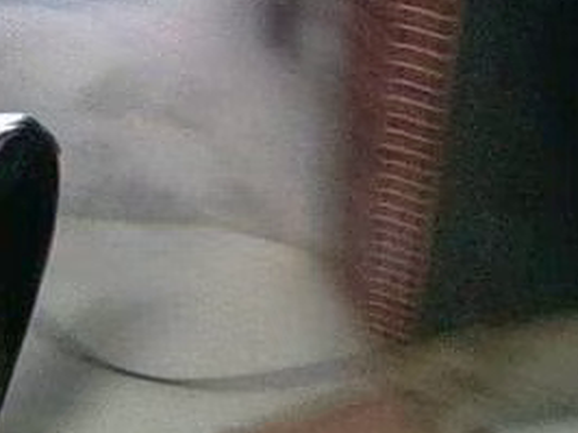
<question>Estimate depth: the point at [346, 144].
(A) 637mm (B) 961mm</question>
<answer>B</answer>
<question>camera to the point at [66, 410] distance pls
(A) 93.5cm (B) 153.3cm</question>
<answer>A</answer>
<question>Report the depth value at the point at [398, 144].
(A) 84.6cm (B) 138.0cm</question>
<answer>A</answer>
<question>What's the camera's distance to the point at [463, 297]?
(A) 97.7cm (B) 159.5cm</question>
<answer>A</answer>
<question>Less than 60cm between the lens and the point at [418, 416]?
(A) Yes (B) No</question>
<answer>B</answer>
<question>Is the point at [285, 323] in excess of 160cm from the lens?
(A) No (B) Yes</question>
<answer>A</answer>
